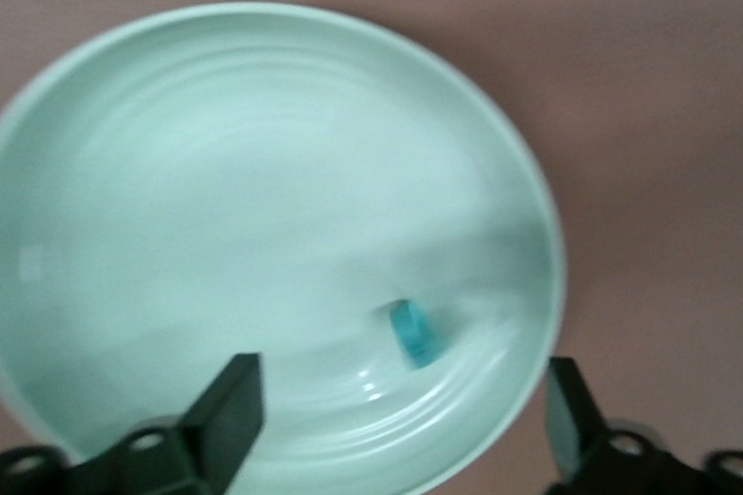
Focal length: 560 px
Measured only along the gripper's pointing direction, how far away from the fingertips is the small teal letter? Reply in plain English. 4.9 centimetres more.
